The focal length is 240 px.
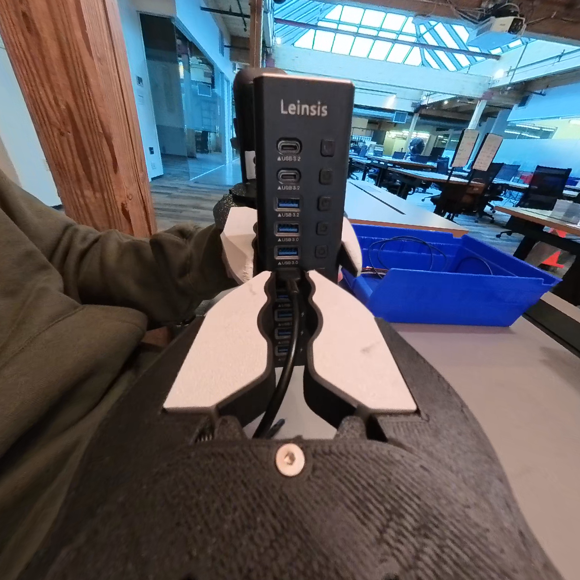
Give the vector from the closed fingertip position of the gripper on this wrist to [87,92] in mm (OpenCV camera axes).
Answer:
(-464, -443, 412)

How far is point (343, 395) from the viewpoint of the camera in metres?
0.067

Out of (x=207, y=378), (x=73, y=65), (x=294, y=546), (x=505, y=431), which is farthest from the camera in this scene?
(x=73, y=65)

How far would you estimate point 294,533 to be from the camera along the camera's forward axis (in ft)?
0.134

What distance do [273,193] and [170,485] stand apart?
0.119 m

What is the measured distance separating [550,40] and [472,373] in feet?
22.581

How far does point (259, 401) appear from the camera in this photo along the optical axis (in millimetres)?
72

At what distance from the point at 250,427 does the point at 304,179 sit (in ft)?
0.723

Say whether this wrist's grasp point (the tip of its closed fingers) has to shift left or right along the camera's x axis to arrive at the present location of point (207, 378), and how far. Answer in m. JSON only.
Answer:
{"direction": "left", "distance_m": 0.024}

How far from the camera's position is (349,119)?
0.116m

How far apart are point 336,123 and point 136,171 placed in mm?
817

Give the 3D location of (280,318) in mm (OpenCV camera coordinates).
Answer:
(-6, 18, 151)

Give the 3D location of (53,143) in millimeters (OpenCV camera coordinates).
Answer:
(-583, -360, 601)

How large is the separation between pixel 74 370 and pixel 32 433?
0.043 meters

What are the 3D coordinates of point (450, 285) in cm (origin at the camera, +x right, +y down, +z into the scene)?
(23.6, -0.7, 35.7)

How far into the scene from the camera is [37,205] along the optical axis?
0.290 metres

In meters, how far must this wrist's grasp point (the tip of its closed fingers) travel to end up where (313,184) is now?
0.052

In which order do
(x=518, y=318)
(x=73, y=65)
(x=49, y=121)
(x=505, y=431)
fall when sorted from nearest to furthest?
(x=505, y=431)
(x=518, y=318)
(x=73, y=65)
(x=49, y=121)

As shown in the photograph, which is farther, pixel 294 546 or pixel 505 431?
pixel 505 431

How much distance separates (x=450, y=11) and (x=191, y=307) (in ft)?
20.121

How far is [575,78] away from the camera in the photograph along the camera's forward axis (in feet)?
15.575

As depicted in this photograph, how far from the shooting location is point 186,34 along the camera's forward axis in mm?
4266

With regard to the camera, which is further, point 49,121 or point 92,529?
point 49,121

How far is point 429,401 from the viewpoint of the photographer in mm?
65

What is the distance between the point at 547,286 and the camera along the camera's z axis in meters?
0.373

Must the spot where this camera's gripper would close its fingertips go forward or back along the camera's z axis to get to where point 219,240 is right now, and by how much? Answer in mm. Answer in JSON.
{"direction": "forward", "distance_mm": 132}

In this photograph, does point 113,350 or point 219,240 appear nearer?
point 113,350
